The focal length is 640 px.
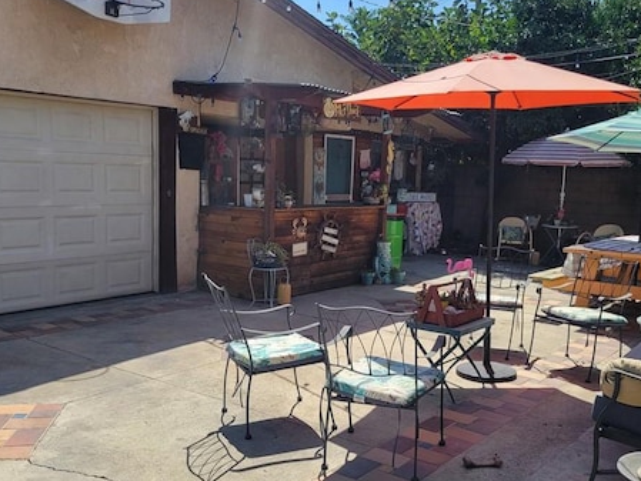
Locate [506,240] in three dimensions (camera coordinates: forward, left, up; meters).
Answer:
(11.70, -3.46, 0.00)

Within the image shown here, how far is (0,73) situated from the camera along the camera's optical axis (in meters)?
6.21

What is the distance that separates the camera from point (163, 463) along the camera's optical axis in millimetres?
3539

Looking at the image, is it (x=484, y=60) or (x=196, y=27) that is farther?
(x=196, y=27)

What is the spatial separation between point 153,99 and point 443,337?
15.9ft

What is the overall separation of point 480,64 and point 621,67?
9.54 m

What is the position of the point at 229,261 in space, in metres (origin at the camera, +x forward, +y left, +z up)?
(8.05, 1.13, -0.27)

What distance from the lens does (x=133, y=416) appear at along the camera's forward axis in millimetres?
4204

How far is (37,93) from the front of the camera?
656 centimetres

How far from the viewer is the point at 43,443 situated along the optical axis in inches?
148

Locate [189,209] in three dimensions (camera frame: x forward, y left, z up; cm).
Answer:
(814, 164, 39)

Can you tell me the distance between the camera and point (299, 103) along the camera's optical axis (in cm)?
805

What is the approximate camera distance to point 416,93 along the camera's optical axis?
4.26 metres

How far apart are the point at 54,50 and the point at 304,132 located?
374cm

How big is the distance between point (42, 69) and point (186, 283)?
2995mm

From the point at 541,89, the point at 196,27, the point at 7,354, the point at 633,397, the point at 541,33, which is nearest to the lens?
the point at 633,397

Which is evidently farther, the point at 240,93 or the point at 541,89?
the point at 240,93

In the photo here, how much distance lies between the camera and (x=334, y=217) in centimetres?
883

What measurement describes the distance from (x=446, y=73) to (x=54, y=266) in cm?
470

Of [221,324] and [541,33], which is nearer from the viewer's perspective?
[221,324]

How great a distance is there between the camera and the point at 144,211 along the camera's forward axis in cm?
783

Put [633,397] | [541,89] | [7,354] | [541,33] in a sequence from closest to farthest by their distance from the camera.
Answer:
[633,397] → [541,89] → [7,354] → [541,33]

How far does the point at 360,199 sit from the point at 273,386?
653cm
